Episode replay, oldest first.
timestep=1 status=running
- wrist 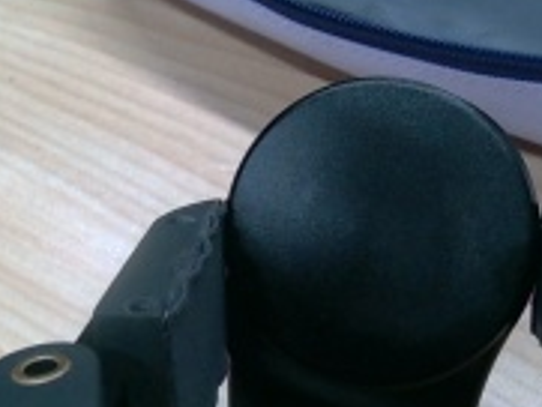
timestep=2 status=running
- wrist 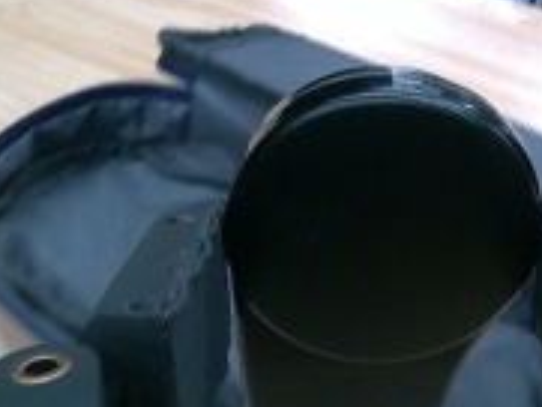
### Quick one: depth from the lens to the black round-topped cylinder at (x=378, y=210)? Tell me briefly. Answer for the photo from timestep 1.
Estimated at 9.1 cm.

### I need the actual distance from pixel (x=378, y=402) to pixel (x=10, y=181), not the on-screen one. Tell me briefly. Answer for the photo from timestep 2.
About 17.6 cm apart.

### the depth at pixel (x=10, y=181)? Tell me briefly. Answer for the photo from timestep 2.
Estimated at 24.1 cm.

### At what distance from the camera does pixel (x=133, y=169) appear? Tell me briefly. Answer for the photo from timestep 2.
Maybe 27.6 cm.

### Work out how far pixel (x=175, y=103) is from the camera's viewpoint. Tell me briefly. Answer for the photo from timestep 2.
Maybe 27.3 cm.

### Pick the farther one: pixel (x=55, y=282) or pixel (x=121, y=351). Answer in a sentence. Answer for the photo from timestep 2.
I'd go with pixel (x=55, y=282).

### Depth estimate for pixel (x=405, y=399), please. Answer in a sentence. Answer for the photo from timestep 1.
The depth is 9.2 cm.

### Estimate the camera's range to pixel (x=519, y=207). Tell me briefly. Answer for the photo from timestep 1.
Somewhere near 8.9 cm.

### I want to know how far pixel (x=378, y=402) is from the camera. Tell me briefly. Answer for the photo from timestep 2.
About 11.1 cm from the camera.

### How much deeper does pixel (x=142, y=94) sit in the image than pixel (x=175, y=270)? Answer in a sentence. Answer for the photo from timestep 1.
That's about 12.2 cm.

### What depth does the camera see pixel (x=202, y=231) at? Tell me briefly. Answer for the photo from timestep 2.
About 9.1 cm.

